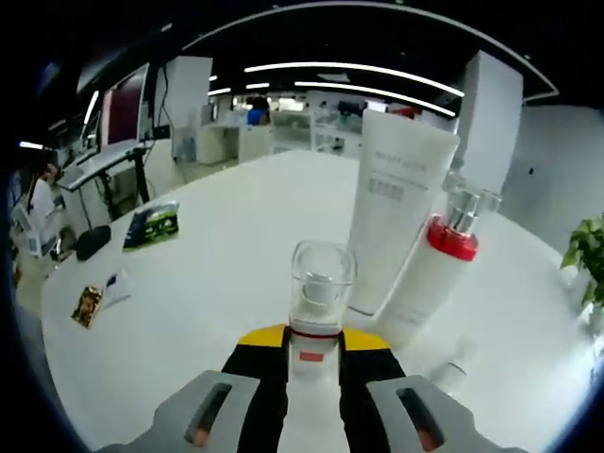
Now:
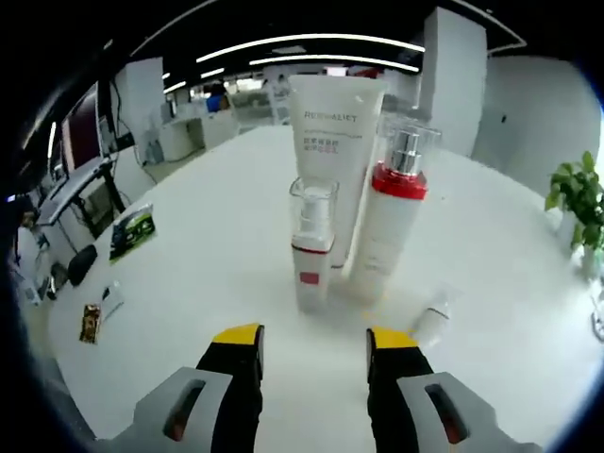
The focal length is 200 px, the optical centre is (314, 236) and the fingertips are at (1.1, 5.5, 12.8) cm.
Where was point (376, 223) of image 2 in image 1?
[420, 275]
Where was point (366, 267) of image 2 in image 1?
[399, 317]
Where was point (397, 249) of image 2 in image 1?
[435, 304]
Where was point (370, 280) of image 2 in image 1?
[399, 330]
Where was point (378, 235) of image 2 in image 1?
[419, 287]
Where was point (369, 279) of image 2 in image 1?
[399, 329]
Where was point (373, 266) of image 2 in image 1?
[406, 317]
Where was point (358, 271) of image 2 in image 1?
[389, 320]
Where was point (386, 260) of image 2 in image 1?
[421, 311]
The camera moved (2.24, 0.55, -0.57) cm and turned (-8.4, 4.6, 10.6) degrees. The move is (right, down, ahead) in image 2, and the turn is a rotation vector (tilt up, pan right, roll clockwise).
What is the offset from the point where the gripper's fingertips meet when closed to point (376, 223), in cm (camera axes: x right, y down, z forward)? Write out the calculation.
Same point in image 1: (420, 275)
Lens distortion: too large to triangulate
Depth by eye ≈ 13.4 cm
Right of the camera = (x − centre x) × depth / focal length = (376 − 314) × 13.4 / 200 = 4.2 cm
Down from the camera = (y − centre y) × depth / focal length = (223 − 236) × 13.4 / 200 = -0.9 cm
Offset = (right, down, depth) − fingertips = (4.2, -0.9, 13.4) − (1.1, 5.5, 12.8) = (3.1, -6.4, 0.6) cm
Between the fingers? no
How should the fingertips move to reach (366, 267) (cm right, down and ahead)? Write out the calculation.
Same point in image 1: (399, 317)
Lens distortion: too large to triangulate
Depth by eye ≈ 16.3 cm
Right of the camera = (x − centre x) × depth / focal length = (366 − 314) × 16.3 / 200 = 4.2 cm
Down from the camera = (y − centre y) × depth / focal length = (267 − 236) × 16.3 / 200 = 2.5 cm
Offset = (right, down, depth) − fingertips = (4.2, 2.5, 16.3) − (1.1, 5.5, 12.8) = (3.1, -3.0, 3.5) cm
Between the fingers? no
